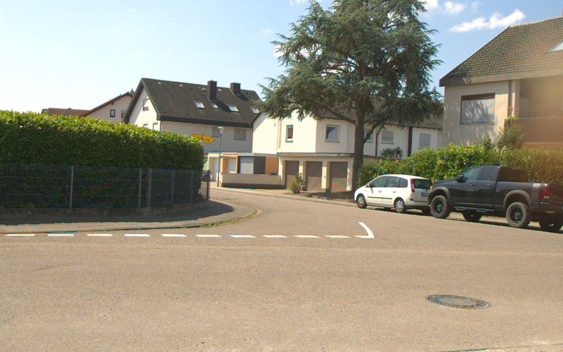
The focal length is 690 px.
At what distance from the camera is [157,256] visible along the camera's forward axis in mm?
10305

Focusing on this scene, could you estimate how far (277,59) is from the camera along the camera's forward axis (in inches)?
1694

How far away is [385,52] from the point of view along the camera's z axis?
143 feet

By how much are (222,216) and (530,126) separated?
765 inches

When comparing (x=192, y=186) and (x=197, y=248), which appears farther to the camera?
(x=192, y=186)

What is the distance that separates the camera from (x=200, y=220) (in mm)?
19464

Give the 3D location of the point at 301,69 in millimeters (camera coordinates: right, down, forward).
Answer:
(1099, -5626, 38067)

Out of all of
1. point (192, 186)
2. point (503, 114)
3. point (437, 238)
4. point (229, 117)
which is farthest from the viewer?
point (229, 117)

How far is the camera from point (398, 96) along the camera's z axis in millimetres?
38304

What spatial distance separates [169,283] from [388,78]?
3432 centimetres

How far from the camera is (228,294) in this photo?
7.78 meters

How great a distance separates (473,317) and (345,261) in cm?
352

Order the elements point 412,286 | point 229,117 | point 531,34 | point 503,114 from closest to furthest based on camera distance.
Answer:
point 412,286 → point 503,114 → point 531,34 → point 229,117

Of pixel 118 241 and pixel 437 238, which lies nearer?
pixel 118 241

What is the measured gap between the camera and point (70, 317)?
6.31 metres

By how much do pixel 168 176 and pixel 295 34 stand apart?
2232cm

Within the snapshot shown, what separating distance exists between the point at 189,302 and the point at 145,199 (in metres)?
13.3

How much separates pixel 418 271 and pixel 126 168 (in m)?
11.1

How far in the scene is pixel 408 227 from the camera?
19029mm

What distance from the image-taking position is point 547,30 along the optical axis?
3887 cm

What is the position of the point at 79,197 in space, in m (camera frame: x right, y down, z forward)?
(-5.34, 0.55, 18.04)

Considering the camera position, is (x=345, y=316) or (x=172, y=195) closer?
(x=345, y=316)

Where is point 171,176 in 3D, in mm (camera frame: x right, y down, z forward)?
(-3500, 9, 21715)
